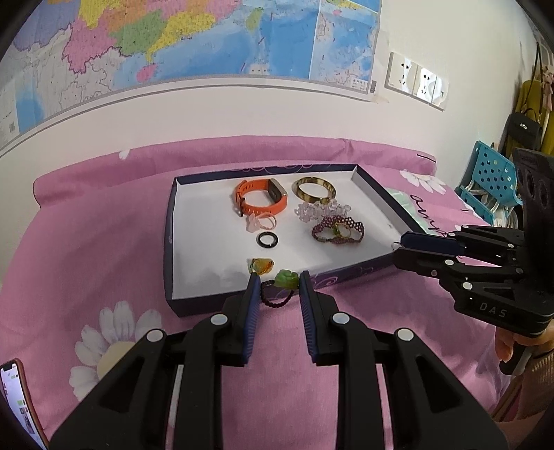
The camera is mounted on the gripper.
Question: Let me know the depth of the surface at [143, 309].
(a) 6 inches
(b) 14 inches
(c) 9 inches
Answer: (a)

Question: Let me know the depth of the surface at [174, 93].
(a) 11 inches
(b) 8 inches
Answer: (a)

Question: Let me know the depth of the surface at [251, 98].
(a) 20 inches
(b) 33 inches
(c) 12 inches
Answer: (c)

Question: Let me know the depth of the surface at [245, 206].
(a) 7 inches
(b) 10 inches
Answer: (b)

